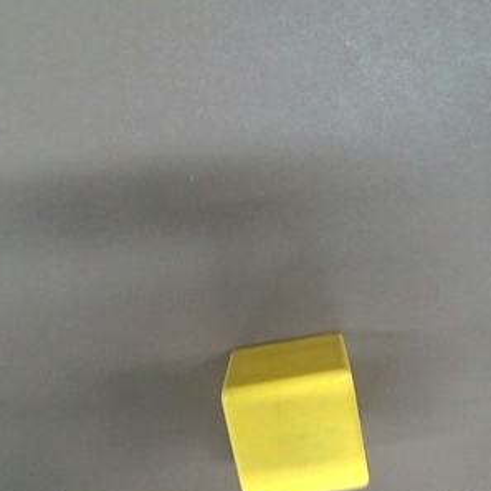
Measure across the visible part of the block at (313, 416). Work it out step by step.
True span: about 5.1 cm
Edge pixels: (229, 431), (359, 408)
Span in the image = sqrt((359 - 229)^2 + (431 - 408)^2) = 132 px
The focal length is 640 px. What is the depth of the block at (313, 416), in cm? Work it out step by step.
Depth = focal length * true span / span in the image = 640 * 5.1 / 132 = 24.7 cm
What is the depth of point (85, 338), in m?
0.283
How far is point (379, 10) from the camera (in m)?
0.251
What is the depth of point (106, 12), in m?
0.250
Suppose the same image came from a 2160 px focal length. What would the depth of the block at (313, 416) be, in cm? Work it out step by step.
Depth = focal length * true span / span in the image = 2160 * 5.1 / 132 = 83.5 cm
